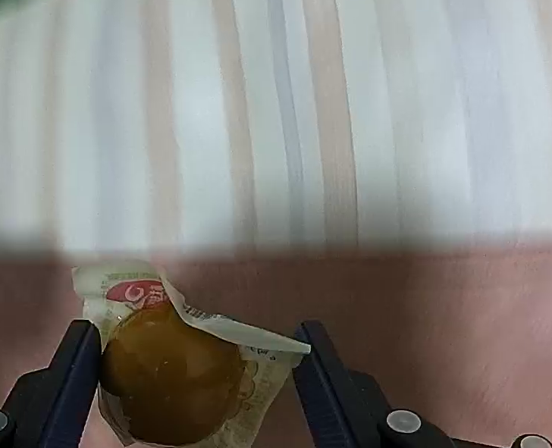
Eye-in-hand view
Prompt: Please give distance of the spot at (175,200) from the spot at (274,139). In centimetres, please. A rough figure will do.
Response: ~5 centimetres

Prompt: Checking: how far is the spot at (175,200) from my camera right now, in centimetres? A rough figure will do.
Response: ~22 centimetres

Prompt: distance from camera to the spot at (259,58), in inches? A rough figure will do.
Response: ~8 inches

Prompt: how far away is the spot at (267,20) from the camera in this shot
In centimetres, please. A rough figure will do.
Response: ~21 centimetres

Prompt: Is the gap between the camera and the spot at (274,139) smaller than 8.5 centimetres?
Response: no

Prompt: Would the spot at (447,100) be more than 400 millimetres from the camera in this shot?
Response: no

